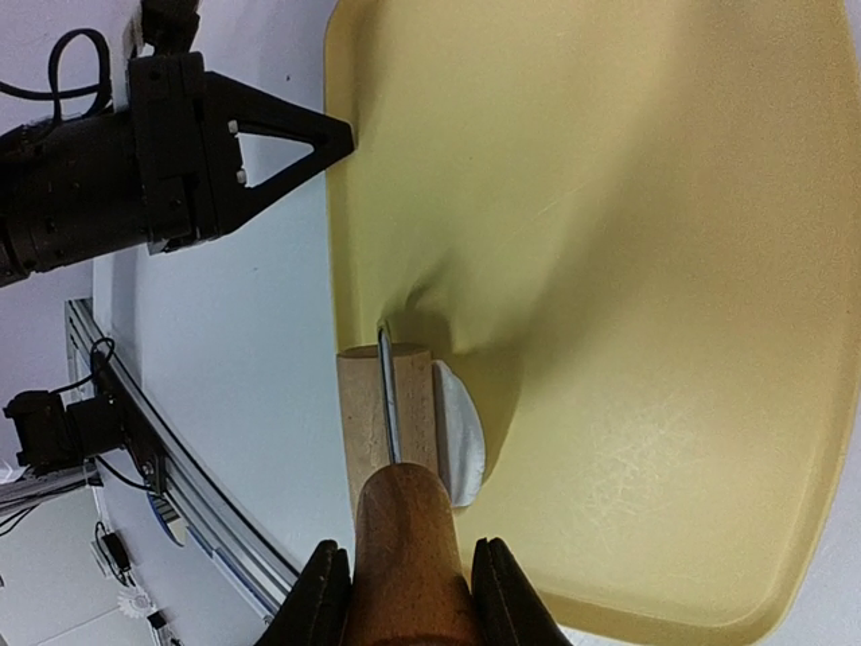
Is the flattened white dough wider than 2.9 centimeters in width? (Y/N) -> N.
Camera directions only: what left/right, up/down and forward/back move takes the wooden rolling pin at (415, 404) to the flattened white dough at (462, 431)? In cm, please. -> 2 centimeters to the right, 1 centimeter down and 1 centimeter forward.
